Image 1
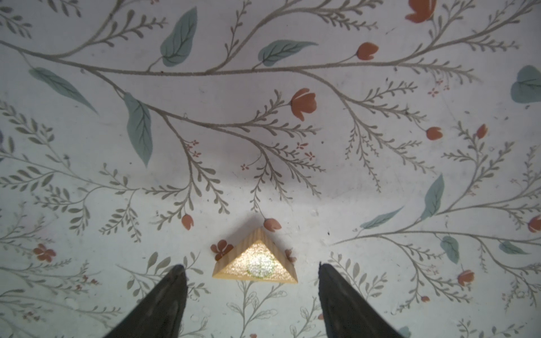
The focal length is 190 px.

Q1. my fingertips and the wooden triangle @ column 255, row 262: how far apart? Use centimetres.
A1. approximately 2.5cm

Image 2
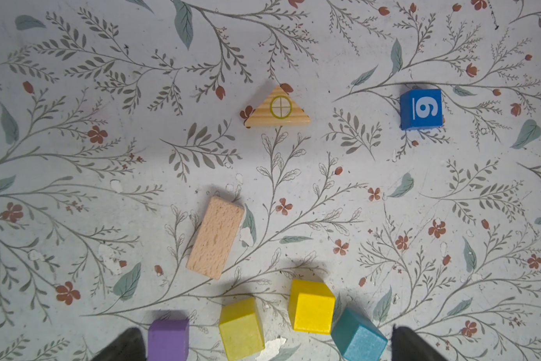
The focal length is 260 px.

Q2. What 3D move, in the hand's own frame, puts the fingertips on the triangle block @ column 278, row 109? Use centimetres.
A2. right: 0.8cm, up: 4.8cm and forward: 16.2cm

